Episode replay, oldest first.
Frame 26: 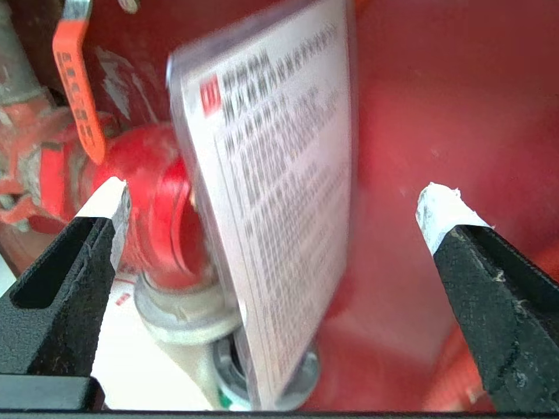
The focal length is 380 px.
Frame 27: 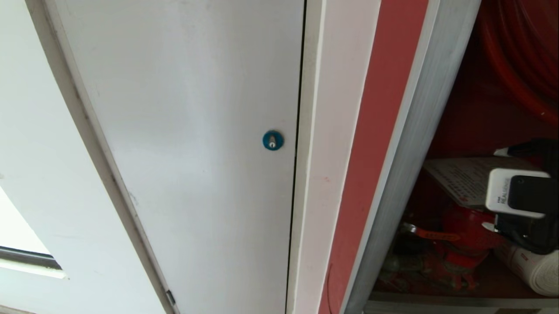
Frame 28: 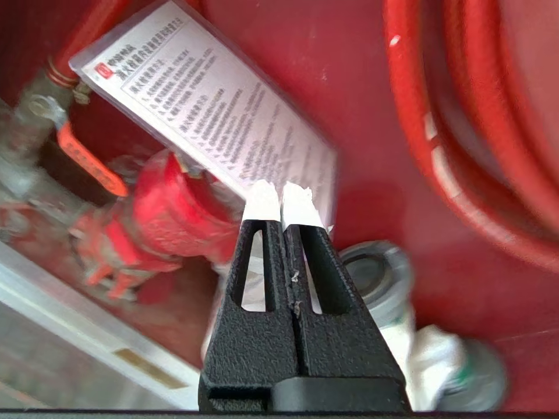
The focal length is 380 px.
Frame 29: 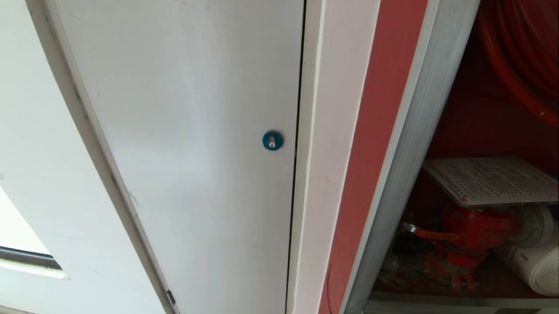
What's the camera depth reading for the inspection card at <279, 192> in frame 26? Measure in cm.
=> 15.8
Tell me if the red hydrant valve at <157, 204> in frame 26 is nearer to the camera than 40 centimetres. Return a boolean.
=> true
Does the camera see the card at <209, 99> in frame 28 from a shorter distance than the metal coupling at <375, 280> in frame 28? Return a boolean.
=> true
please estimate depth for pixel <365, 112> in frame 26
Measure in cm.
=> 25.1
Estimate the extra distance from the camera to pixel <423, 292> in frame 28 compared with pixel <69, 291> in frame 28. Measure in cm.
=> 11.1
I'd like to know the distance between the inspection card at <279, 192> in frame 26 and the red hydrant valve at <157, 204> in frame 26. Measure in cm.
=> 8.6
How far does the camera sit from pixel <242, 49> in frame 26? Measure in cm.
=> 11.8
